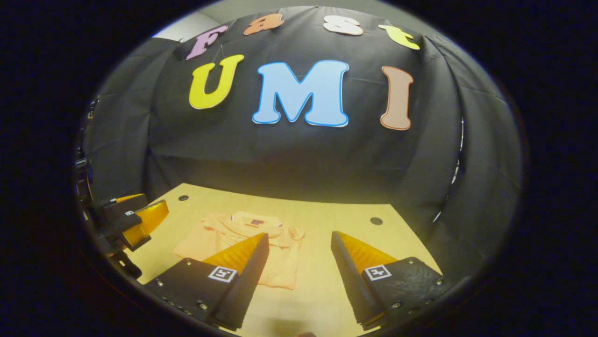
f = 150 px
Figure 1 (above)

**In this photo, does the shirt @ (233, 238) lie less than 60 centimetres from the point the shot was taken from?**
Yes

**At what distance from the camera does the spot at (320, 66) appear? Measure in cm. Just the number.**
39.9

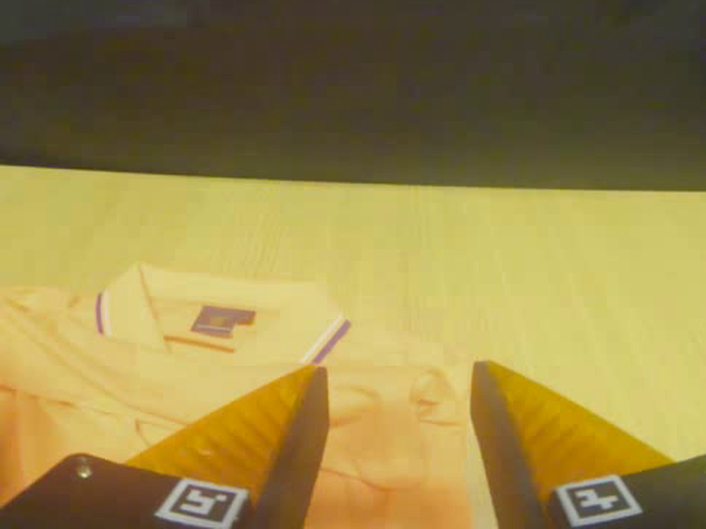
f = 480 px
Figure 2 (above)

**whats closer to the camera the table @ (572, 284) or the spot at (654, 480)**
spot at (654, 480)

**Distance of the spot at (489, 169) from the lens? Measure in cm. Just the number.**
41.6

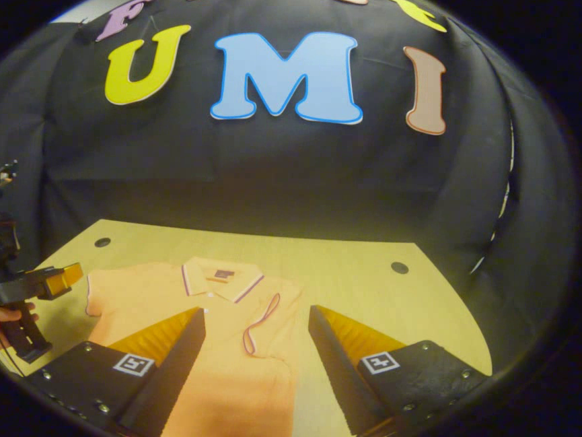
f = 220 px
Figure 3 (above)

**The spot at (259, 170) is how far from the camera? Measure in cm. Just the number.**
50.4

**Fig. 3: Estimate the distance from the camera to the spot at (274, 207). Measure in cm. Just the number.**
56.0

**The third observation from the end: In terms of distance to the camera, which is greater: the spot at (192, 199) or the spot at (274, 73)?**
spot at (192, 199)

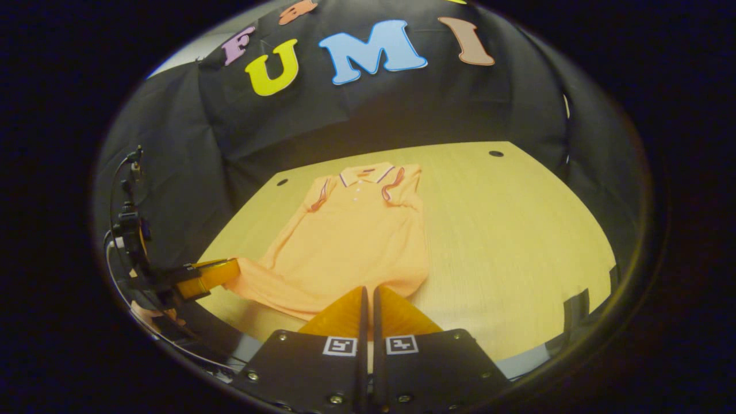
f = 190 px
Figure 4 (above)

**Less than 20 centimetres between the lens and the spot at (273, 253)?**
No

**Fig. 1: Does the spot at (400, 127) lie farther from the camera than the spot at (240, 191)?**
No

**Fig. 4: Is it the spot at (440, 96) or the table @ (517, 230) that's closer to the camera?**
table @ (517, 230)

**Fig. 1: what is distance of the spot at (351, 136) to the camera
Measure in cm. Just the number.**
50.3

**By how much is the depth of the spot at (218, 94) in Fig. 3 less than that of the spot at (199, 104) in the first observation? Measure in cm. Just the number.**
8.4

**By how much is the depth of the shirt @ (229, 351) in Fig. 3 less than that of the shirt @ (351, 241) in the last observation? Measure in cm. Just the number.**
9.2

